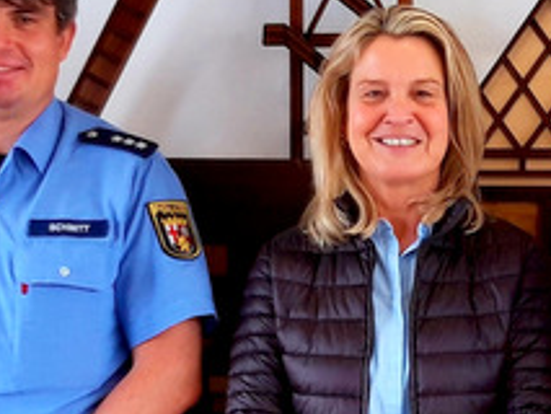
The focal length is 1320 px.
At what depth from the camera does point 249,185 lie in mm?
2241

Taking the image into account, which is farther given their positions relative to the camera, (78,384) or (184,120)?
(184,120)

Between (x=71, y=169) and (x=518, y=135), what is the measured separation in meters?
0.75

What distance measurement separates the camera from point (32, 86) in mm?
1860

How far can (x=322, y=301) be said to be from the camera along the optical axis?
1.77 meters

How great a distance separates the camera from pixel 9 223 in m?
1.84

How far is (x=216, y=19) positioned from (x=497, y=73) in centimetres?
58

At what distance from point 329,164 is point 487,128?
0.44 meters

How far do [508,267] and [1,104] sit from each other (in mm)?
735

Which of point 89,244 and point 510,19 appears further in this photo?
point 510,19

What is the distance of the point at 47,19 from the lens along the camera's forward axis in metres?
1.86

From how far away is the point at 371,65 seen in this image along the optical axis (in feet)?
5.94

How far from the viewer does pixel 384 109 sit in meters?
1.79

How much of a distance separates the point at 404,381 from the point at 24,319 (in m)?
0.52

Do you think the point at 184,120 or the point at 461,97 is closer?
the point at 461,97

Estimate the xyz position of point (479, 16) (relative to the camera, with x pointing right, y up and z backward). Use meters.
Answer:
(0.37, 0.34, -2.37)

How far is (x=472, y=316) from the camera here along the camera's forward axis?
1.73 m

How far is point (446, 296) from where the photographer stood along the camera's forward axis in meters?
1.74

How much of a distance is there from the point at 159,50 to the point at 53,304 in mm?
835

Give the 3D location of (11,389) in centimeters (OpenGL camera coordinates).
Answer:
(-35, -24, -178)

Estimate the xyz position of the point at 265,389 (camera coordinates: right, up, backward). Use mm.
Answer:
(-14, -243, -1762)
